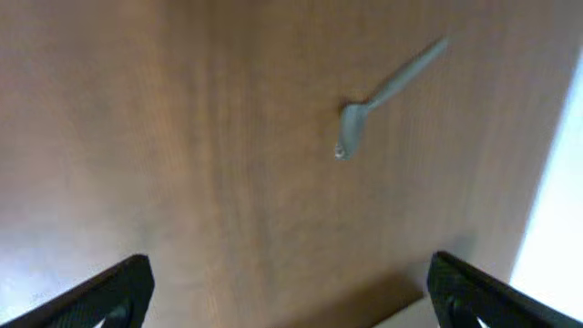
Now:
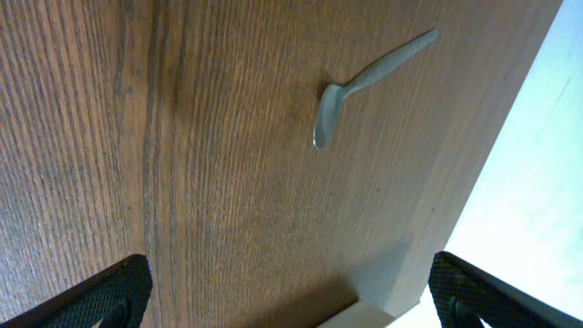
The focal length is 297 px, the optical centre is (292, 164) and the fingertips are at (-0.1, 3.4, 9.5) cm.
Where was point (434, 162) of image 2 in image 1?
[480, 156]
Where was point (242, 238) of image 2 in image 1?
[297, 239]
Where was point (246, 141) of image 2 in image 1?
[286, 161]
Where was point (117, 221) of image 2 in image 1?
[201, 232]
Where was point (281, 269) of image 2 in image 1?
[336, 265]
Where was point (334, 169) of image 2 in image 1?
[369, 173]
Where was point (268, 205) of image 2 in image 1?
[313, 210]
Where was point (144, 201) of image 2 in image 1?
[218, 215]
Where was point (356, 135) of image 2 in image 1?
[385, 142]
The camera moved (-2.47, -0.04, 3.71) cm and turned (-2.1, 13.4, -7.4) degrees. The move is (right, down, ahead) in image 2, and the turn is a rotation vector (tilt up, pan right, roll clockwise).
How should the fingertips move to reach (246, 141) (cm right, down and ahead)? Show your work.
In image 1: (286, 161)
Lens distortion: small
With the camera's turn undone = (286, 161) rotated by (2.1, -13.4, 7.4) degrees = (216, 144)
Parallax in x = 216 - 246 = -30 px
Pixels from centre = 216 - 292 = -76 px
Depth = (focal length · move right - pixels from centre · move ahead) / parallax = (297 · (-2.47) - (-76) · 3.71) / (-30) = (-733.59 - (-281.96)) / (-30) = -451.63 / (-30) = 15.1 cm
Right of the camera = (x - centre x) · depth / focal length = (246 - 292) · 15.1 / 297 = -2.3 cm
Down from the camera = (y - centre y) · depth / focal length = (141 - 164) · 15.1 / 297 = -1.2 cm
From the fingertips = (right, down, depth) - fingertips = (-2.3, -1.2, 15.1) - (-0.1, 3.4, 9.5) = (-2.2, -4.6, 5.6) cm
Between the fingers? no
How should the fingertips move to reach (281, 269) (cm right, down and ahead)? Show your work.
In image 1: (336, 265)
Lens distortion: small
With the camera's turn undone = (336, 265) rotated by (2.1, -13.4, 7.4) degrees = (254, 253)
Parallax in x = 254 - 281 = -27 px
Pixels from centre = 254 - 292 = -38 px
Depth = (focal length · move right - pixels from centre · move ahead) / parallax = (297 · (-2.47) - (-38) · 3.71) / (-27) = (-733.59 - (-140.98)) / (-27) = -592.61 / (-27) = 21.9 cm
Right of the camera = (x - centre x) · depth / focal length = (281 - 292) · 21.9 / 297 = -0.8 cm
Down from the camera = (y - centre y) · depth / focal length = (269 - 164) · 21.9 / 297 = 7.7 cm
From the fingertips = (right, down, depth) - fingertips = (-0.8, 7.7, 21.9) - (-0.1, 3.4, 9.5) = (-0.7, 4.3, 12.4) cm
Between the fingers? no
